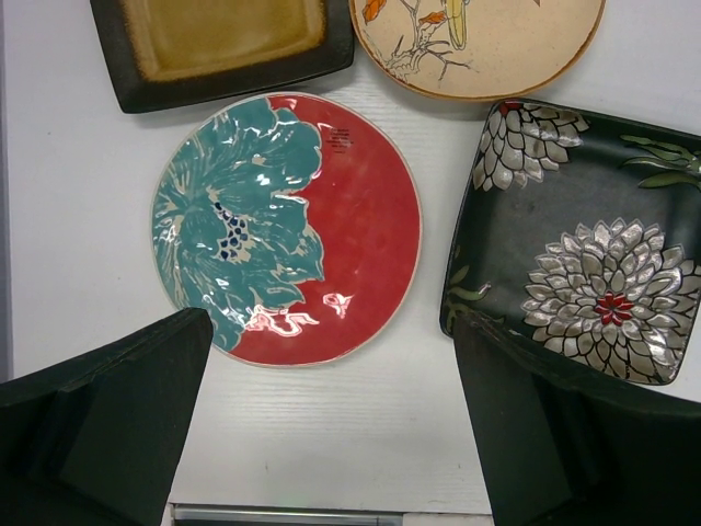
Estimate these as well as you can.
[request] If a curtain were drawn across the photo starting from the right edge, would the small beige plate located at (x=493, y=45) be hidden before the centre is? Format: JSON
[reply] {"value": "yes"}
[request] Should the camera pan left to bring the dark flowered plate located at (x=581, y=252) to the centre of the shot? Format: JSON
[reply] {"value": "no"}
